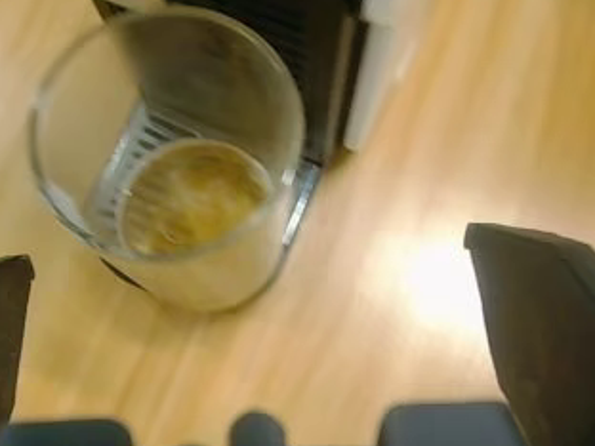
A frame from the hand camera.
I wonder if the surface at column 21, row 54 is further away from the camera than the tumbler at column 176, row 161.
Yes
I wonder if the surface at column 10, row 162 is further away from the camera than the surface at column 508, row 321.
Yes
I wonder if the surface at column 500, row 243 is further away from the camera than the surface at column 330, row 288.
No
